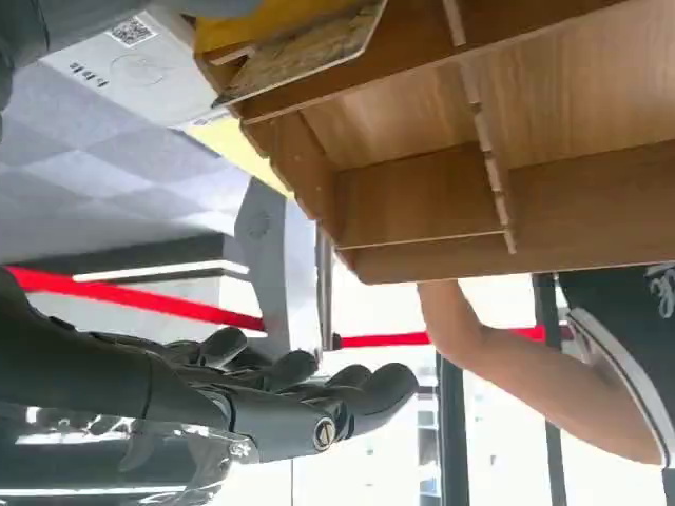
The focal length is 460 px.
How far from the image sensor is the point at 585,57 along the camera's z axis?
21.0cm

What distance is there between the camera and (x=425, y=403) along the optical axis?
11.926ft

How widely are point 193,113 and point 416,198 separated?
15.7 centimetres

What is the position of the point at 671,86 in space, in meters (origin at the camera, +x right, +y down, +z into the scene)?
(0.150, -0.075, 0.219)

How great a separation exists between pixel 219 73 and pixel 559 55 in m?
0.150

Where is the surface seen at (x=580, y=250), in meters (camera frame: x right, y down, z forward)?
(0.127, -0.001, 0.251)

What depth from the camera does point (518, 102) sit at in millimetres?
235

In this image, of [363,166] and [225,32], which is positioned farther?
[363,166]

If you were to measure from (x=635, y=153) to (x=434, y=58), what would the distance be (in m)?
0.144

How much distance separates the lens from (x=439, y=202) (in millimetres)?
263

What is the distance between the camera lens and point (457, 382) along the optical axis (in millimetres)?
3357

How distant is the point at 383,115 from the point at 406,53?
0.247ft

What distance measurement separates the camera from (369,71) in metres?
0.184

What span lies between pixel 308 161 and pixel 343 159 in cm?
3.3

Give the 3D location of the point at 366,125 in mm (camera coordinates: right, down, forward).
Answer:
(16, -72, 262)

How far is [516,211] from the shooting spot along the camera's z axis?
270 mm

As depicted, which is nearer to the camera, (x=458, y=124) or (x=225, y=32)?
(x=225, y=32)

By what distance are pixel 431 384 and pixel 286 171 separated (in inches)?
143.46

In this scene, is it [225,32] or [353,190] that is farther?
[353,190]

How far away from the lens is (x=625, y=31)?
0.650ft

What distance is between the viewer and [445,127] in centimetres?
25.6
